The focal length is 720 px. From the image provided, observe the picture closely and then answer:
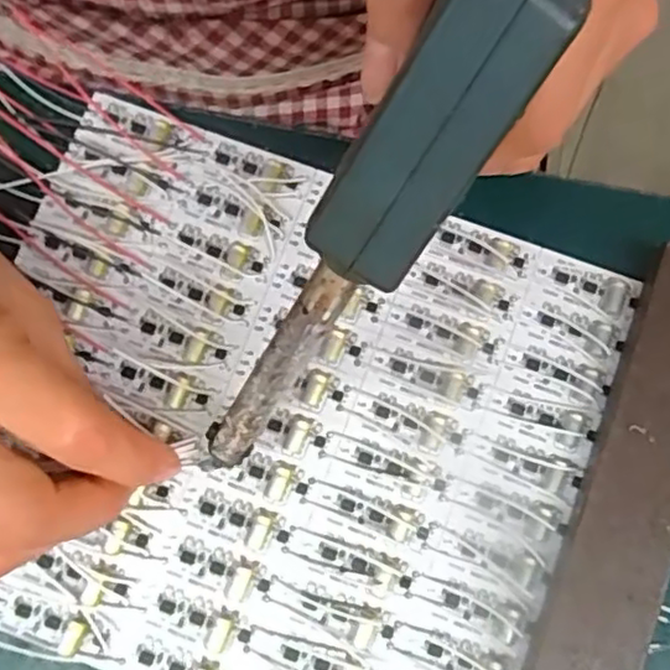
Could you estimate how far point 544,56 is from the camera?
0.499 ft

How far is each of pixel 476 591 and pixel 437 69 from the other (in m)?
0.169

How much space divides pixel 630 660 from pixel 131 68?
319mm

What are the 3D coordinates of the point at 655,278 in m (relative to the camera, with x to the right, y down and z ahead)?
(0.117, -0.021, 0.250)

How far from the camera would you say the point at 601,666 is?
0.213 metres

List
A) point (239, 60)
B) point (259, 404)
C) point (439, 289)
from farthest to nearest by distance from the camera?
point (239, 60)
point (439, 289)
point (259, 404)

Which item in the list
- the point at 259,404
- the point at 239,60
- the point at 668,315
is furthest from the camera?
the point at 239,60

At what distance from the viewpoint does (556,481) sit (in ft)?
0.799

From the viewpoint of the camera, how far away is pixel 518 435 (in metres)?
0.252

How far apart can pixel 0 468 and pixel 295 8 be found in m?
0.222

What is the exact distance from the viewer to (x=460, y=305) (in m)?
0.267

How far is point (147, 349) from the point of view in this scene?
0.908 ft

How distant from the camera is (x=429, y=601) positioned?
0.240 m

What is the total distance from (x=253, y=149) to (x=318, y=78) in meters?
0.074

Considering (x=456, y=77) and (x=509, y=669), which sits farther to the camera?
(x=509, y=669)

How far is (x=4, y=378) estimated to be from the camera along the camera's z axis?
196mm

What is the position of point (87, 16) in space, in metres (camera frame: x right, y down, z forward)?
(-0.100, -0.130, 0.325)

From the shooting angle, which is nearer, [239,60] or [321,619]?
[321,619]

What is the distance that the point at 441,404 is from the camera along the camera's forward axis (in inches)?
10.13

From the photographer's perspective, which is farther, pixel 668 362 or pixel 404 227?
pixel 668 362

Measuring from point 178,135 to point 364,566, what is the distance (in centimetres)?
18.0

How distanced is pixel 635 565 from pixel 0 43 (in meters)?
0.354

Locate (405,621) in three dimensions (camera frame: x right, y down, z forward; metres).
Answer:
(0.025, 0.099, 0.239)
